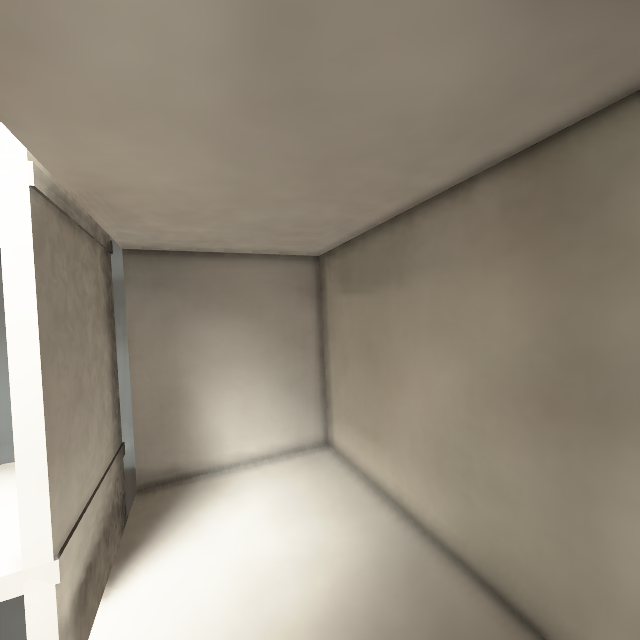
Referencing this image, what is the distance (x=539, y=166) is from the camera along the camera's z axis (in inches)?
12.84

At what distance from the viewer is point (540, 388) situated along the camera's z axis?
13.27 inches

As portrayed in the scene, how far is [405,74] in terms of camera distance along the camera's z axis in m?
0.223

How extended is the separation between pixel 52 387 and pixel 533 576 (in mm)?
652

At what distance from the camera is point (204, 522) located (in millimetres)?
577

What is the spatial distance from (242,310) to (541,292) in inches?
25.75

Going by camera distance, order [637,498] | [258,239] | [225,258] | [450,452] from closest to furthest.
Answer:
[637,498] → [450,452] → [258,239] → [225,258]

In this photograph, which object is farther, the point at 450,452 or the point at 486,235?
the point at 450,452

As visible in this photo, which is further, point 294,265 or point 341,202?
point 294,265

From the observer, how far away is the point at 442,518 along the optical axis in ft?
1.594

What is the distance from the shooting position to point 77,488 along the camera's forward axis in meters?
0.456

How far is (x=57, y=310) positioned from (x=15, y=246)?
99 mm

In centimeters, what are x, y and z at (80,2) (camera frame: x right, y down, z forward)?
(-13.2, -17.4, 16.3)

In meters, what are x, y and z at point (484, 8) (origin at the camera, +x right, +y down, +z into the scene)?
(0.098, -0.186, 0.177)

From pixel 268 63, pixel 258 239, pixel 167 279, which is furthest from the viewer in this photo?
pixel 167 279

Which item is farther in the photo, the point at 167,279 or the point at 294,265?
the point at 294,265

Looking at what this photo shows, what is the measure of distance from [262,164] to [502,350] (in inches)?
14.65

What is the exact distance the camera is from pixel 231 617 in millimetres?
390

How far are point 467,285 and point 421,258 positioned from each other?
0.104 metres

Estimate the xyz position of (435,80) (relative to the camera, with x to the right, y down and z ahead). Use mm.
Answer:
(90, -187, 231)

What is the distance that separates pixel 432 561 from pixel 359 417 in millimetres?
302

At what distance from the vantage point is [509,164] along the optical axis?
356 millimetres

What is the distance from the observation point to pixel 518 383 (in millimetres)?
360
